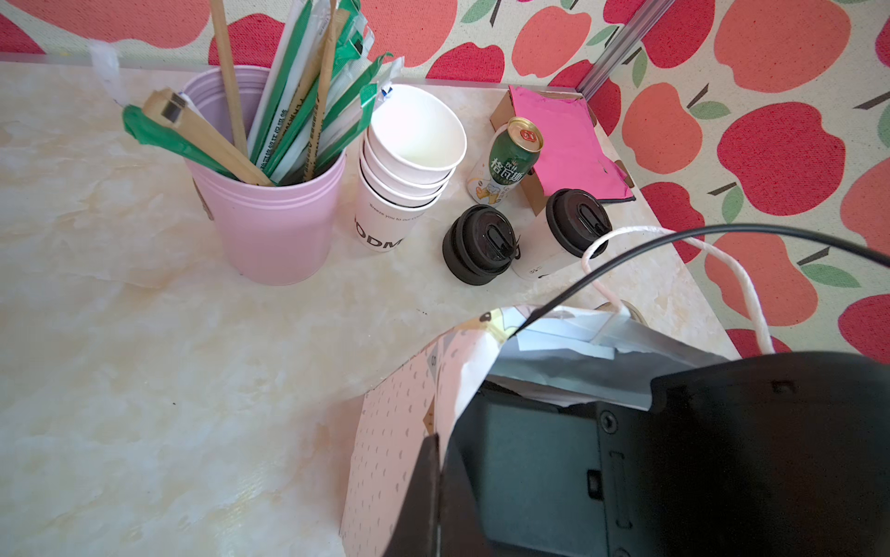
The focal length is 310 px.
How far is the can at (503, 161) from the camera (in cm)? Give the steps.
Physical span ~ 5.8 cm
Opposite edges: (487, 151), (524, 176)
Apparent span = sqrt((524 - 487)**2 + (176 - 151)**2) = 45 px
Depth = focal length * physical span / apparent span = 310 * 5.8 / 45 = 40.0 cm
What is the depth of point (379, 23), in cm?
46.8
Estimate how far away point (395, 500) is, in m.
0.133
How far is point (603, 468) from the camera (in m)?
0.104
